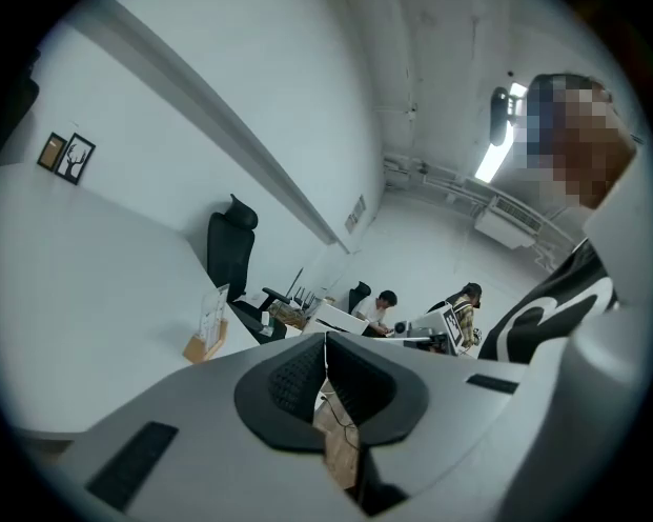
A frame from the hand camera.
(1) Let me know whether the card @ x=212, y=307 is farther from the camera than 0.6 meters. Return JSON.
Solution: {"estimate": false}
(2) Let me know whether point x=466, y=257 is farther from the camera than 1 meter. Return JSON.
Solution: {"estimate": true}
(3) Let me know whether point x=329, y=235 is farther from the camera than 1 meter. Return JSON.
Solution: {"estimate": true}
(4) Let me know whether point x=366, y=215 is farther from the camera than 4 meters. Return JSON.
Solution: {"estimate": false}
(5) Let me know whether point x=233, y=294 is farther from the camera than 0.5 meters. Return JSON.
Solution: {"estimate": true}
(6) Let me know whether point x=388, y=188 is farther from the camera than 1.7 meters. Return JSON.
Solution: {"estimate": true}
